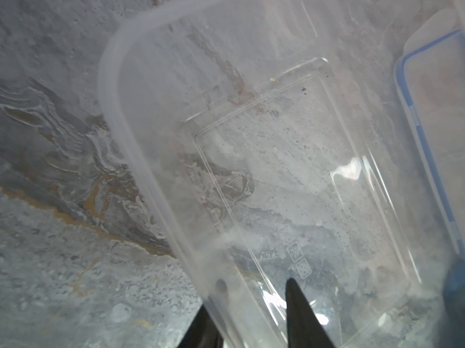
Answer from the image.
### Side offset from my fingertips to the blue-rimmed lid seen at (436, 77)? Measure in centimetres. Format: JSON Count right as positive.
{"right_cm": 21}

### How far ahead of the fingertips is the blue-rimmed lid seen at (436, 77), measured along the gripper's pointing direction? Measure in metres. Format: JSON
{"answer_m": 0.19}

